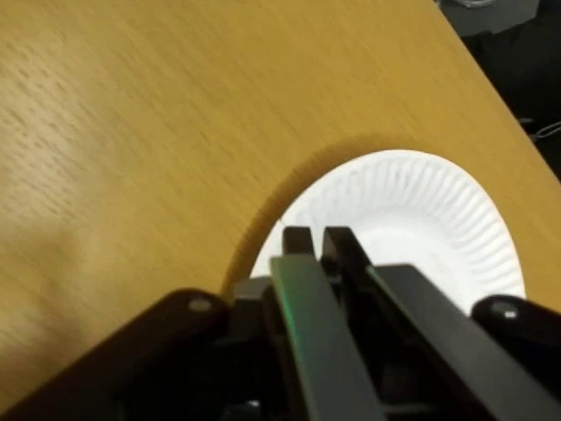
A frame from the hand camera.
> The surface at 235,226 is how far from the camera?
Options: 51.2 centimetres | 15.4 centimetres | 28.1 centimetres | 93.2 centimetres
28.1 centimetres
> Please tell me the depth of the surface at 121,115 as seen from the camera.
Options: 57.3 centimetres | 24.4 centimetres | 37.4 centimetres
24.4 centimetres
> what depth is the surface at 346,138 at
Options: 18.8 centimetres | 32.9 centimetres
32.9 centimetres
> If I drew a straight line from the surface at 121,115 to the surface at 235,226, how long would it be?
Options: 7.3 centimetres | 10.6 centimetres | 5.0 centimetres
7.3 centimetres
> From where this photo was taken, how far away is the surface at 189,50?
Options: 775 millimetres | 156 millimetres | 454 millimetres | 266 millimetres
266 millimetres
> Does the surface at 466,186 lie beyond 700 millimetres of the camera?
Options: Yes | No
No
